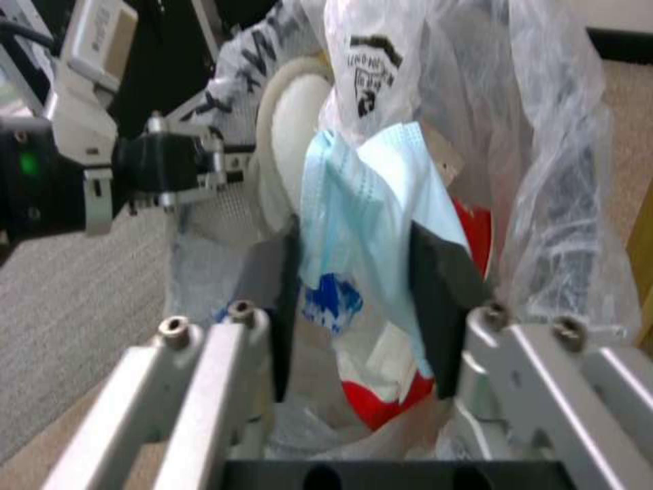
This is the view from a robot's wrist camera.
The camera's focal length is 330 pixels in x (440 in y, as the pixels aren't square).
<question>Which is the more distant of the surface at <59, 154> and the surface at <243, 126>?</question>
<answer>The surface at <243, 126>.</answer>
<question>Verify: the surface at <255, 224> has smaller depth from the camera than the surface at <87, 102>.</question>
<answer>Nope.</answer>
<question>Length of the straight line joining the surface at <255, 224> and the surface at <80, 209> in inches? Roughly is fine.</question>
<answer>4 inches.</answer>
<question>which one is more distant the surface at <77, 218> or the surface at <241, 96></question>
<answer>The surface at <241, 96>.</answer>
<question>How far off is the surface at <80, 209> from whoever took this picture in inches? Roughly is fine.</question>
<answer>7 inches.</answer>
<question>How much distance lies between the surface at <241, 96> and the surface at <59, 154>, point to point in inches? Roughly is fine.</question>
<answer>5 inches.</answer>
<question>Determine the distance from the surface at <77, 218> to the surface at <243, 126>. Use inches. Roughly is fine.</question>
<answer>5 inches.</answer>
